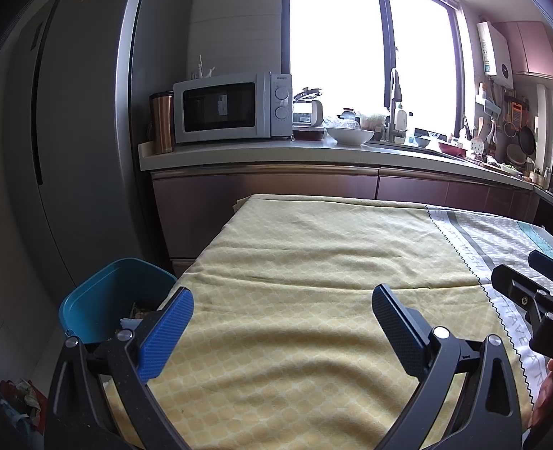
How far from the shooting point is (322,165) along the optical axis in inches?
24.60

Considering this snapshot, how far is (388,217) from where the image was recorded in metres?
0.380

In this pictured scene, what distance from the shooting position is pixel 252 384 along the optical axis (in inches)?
5.17

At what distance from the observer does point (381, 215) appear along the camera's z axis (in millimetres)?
386

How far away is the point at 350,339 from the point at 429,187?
29.14 inches

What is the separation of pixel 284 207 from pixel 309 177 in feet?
0.868

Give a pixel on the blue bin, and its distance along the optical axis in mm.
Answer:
(101, 298), 299 mm

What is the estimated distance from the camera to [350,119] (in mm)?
1085

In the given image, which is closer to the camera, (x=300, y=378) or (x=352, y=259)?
(x=300, y=378)

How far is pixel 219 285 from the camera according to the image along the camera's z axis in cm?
22.7

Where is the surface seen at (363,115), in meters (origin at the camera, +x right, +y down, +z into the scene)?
(0.459, -0.582, 1.008)

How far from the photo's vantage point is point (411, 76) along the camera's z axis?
1.049 meters

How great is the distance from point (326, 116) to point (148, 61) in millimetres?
887

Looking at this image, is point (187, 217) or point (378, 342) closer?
point (378, 342)

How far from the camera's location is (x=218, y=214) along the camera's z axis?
682 mm

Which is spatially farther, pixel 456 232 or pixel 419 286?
pixel 456 232

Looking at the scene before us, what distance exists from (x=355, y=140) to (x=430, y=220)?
17.97 inches

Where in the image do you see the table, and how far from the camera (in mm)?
[316,280], 235 mm

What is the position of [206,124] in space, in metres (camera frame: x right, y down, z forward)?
(-0.262, -0.372, 0.738)
